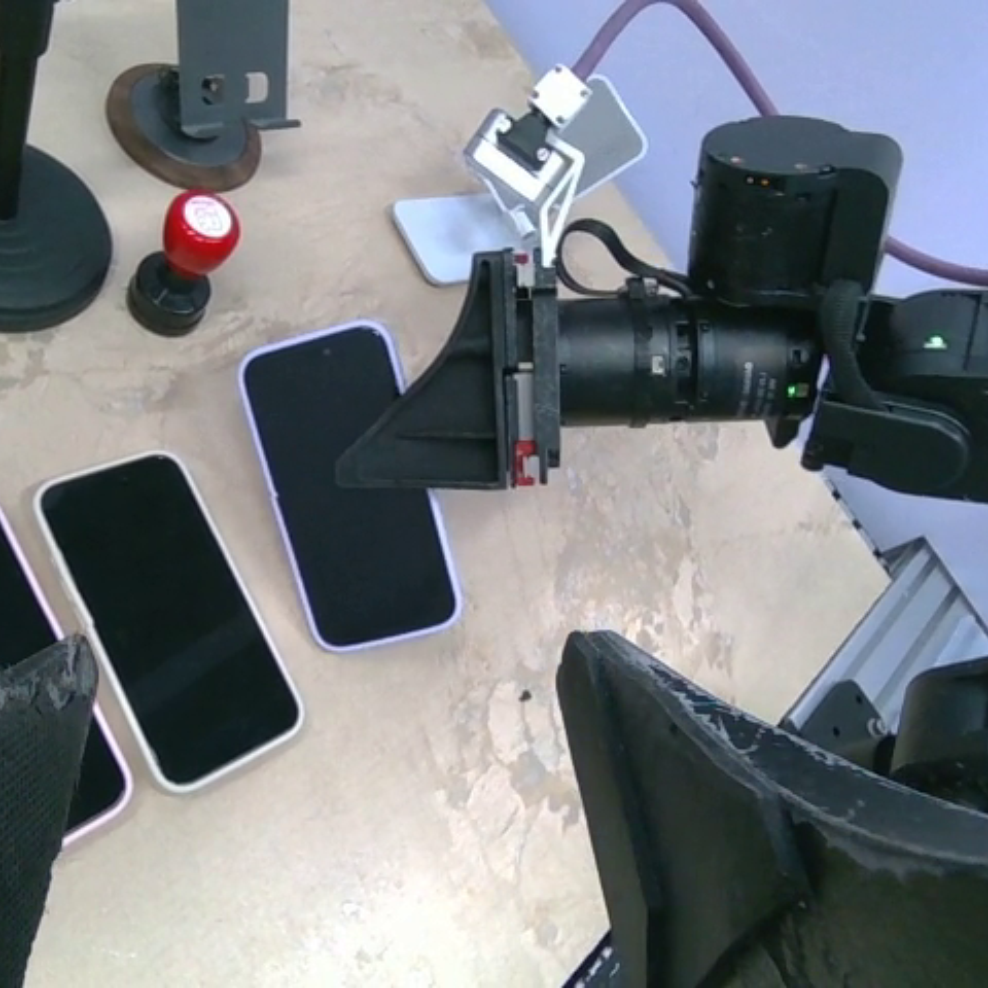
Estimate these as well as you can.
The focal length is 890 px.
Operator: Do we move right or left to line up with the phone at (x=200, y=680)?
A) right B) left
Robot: B) left
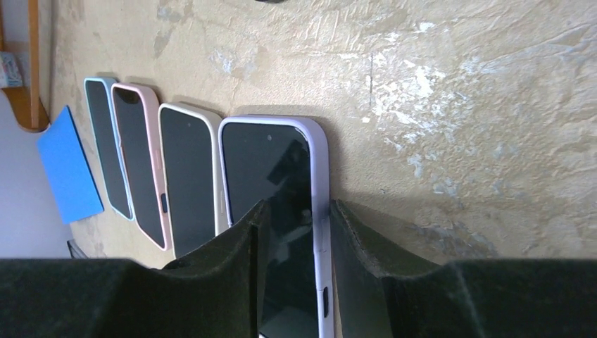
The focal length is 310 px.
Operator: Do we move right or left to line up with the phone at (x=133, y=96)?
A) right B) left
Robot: B) left
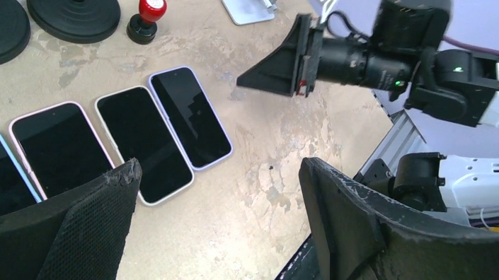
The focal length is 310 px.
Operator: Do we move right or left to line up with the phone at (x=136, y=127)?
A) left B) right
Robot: A) left
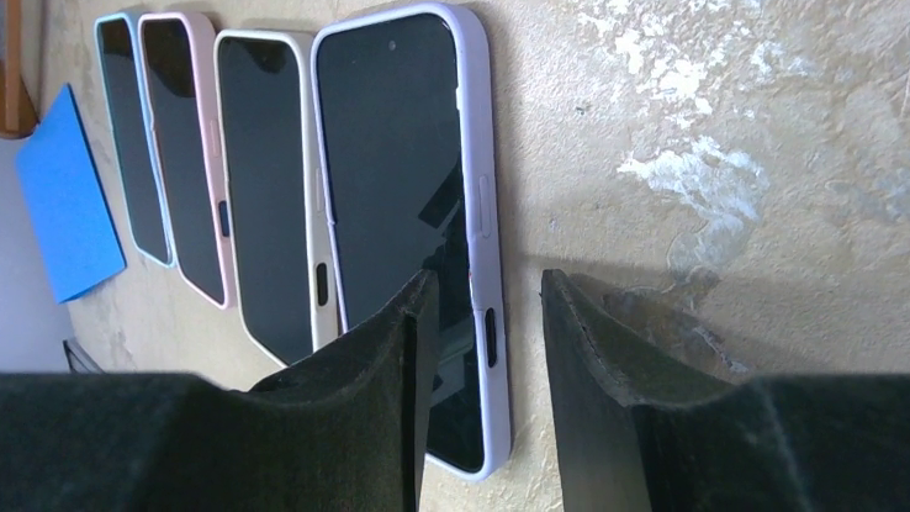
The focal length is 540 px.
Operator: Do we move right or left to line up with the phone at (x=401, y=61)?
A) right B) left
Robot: B) left
